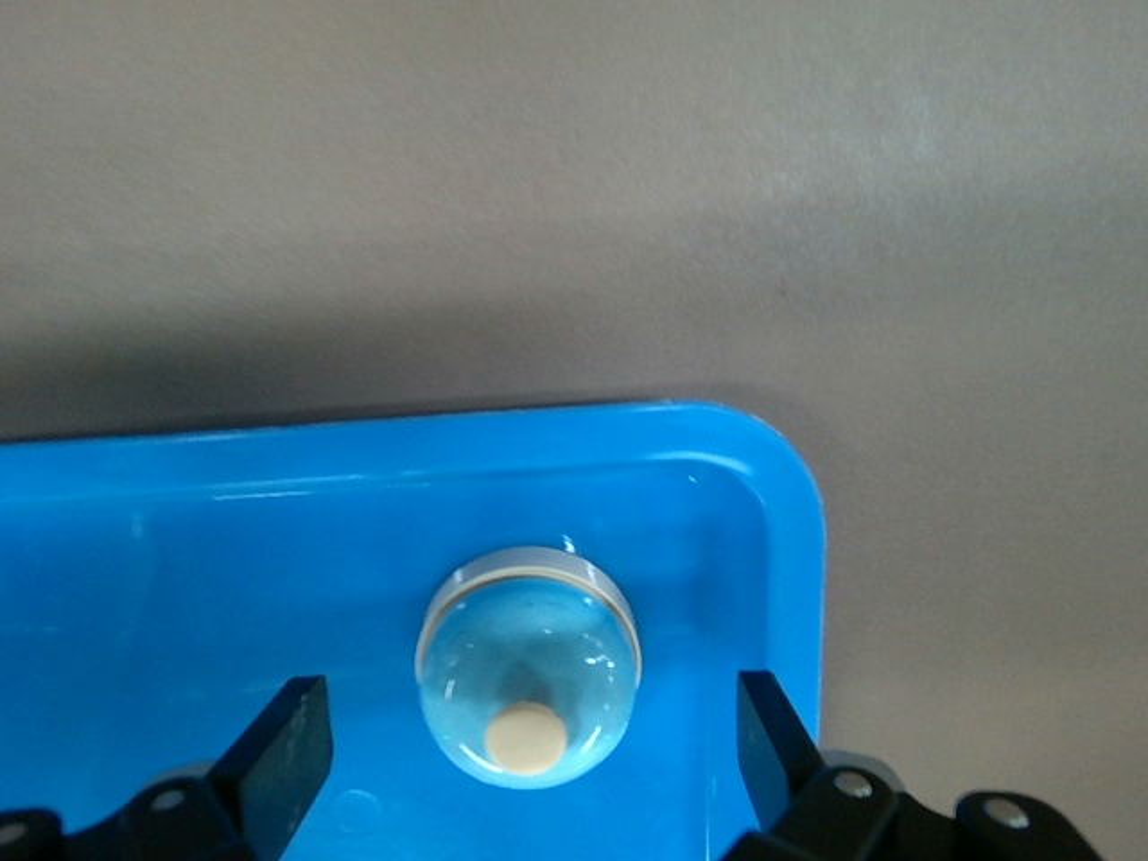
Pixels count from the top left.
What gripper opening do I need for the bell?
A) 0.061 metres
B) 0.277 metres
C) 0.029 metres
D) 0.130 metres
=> A) 0.061 metres
